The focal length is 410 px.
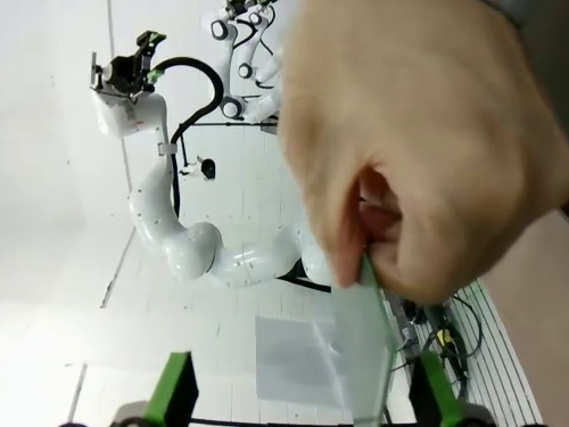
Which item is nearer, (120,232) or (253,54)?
(253,54)

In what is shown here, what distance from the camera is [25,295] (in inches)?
116.49

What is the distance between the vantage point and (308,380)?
1.165m

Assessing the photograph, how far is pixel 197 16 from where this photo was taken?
2.740m

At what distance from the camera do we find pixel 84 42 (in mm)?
2718

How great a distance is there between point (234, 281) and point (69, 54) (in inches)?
108.35

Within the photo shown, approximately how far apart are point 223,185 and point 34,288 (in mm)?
1918

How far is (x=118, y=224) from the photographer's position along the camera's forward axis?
372.5 cm

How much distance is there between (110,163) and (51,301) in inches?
50.74

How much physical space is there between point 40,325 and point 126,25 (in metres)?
2.415

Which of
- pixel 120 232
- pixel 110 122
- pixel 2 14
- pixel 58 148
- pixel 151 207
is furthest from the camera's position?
pixel 120 232

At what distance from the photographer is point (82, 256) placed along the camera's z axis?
3.385 metres

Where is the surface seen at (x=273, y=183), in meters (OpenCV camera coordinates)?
(-0.095, -0.260, 3.566)

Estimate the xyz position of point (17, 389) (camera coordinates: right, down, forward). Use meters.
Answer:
(-1.952, 1.226, 2.302)

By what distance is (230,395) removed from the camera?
2.607 meters

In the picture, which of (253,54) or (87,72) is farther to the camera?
(87,72)

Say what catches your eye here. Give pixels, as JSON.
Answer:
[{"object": "PCB", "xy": [371, 350]}]

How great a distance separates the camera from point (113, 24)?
8.797 ft
